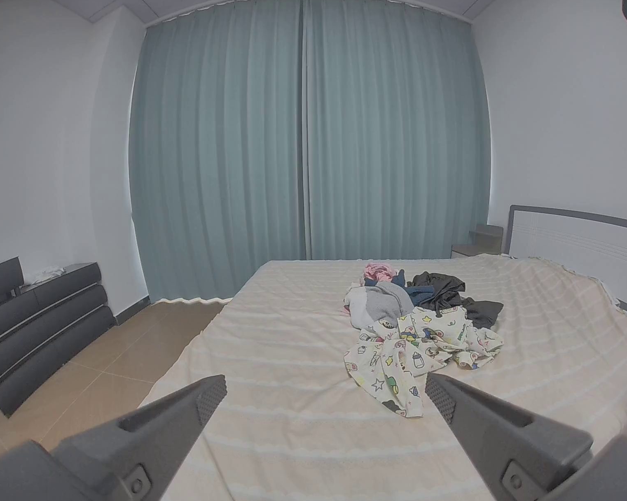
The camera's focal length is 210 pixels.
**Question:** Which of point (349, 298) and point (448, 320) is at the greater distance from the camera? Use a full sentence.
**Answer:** Of the pair point (349, 298) and point (448, 320), the one farther out is point (349, 298).

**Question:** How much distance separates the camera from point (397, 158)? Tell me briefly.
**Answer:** Point (397, 158) has a depth from the camera of 1.59 metres.

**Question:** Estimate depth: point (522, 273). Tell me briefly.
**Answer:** The depth at point (522, 273) is 0.88 metres.

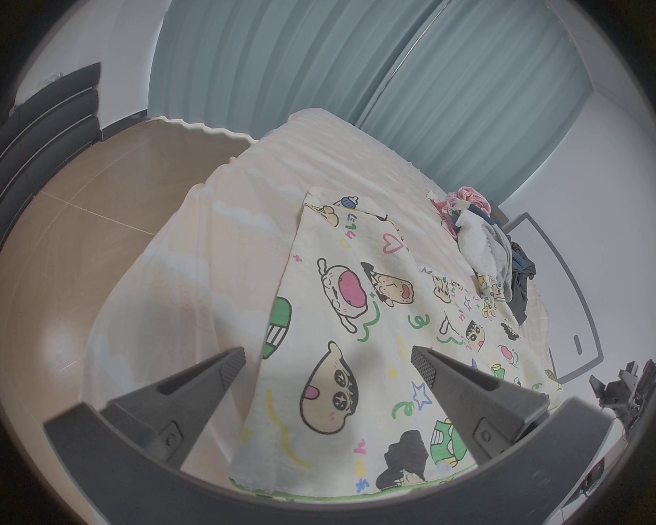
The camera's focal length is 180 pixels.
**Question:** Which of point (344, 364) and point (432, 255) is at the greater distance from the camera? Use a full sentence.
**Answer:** Of the pair point (344, 364) and point (432, 255), the one farther out is point (432, 255).

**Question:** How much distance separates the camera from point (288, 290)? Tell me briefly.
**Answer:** Point (288, 290) has a depth from the camera of 0.11 metres.

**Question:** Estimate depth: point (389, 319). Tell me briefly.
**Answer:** The depth at point (389, 319) is 0.14 metres.

